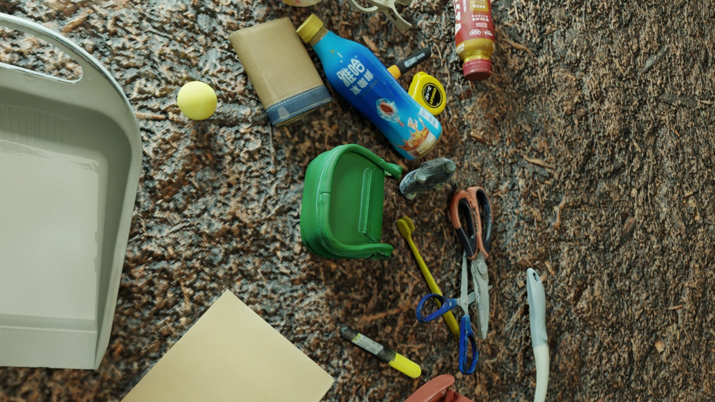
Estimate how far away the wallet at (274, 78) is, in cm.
60.0
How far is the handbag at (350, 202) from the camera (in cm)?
60.6
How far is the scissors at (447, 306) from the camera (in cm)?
68.5
